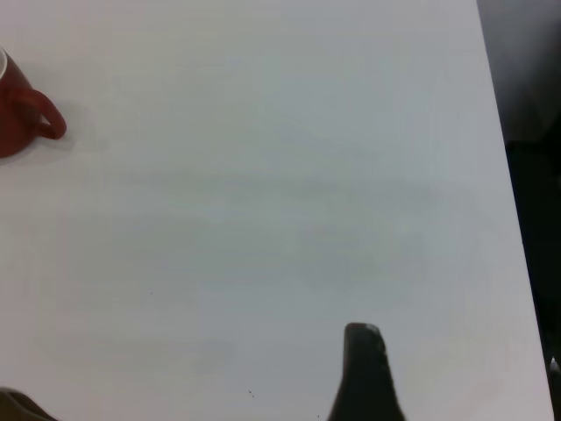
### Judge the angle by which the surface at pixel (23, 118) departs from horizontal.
83°

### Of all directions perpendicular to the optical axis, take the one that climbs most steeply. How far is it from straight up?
61°

